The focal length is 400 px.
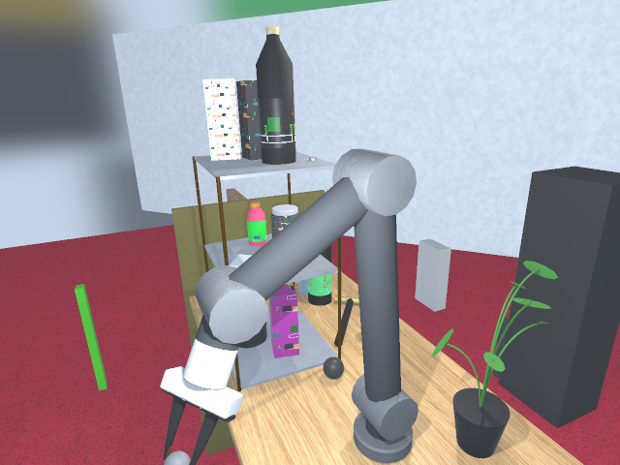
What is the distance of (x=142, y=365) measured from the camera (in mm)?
2586

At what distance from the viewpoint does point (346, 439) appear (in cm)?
87.4

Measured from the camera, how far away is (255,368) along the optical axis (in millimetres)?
1097

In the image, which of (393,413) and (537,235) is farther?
(537,235)

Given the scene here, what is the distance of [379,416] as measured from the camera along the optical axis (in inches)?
30.64

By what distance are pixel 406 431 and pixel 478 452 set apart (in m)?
0.153

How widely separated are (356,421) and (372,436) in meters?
0.051

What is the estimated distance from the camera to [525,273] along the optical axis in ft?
6.733

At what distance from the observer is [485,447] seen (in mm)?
801

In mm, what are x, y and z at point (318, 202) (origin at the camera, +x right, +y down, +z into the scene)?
(13, -48, 645)

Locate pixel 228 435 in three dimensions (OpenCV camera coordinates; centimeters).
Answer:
(-40.0, 99.2, 193.6)

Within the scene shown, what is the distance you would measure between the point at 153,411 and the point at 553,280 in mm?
2205

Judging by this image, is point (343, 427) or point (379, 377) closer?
point (379, 377)

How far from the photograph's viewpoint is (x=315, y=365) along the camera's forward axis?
1.105m

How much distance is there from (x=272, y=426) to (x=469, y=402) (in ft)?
1.436

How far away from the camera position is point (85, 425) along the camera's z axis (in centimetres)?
211.9

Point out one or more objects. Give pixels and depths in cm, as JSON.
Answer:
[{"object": "box", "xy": [284, 322], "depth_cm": 110.5}, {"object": "bottle", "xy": [256, 225], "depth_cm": 119.7}, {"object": "hammer", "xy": [346, 314], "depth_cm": 132.2}, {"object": "ball", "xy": [333, 367], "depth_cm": 103.3}]

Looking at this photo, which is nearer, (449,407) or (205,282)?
(205,282)
